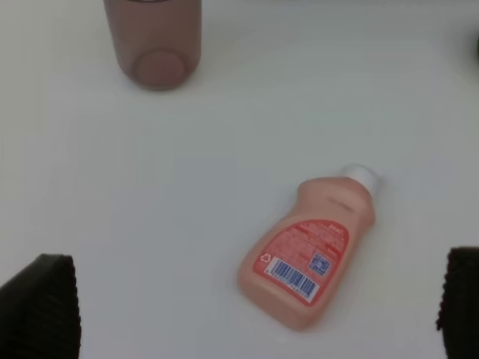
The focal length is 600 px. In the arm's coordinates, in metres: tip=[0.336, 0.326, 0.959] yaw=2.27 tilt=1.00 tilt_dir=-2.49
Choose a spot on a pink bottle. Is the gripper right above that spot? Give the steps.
Pink bottle: at (291, 273)
Where the gripper would land: below the picture
Offset right in the picture ≈ 0.043 m
Offset up in the picture ≈ 0.082 m
Picture right, in the arm's axes = (cos(yaw), sin(yaw)) = (cos(2.27), sin(2.27)) = (-0.644, 0.765)
Picture up, in the arm's axes = (-sin(yaw), cos(yaw)) = (-0.765, -0.644)
Move = offset right · picture right + offset up · picture up = 0.043 · (-0.644, 0.765) + 0.082 · (-0.765, -0.644) = (-0.090, -0.020) m
Target = tip + move = (0.336, 0.326) + (-0.090, -0.020) = (0.246, 0.306) m
Distance to move = √((-0.090)² + (-0.020)²) = 0.092 m
Lined up (within 0.02 m)? 0.092 ≥ 0.02, so no
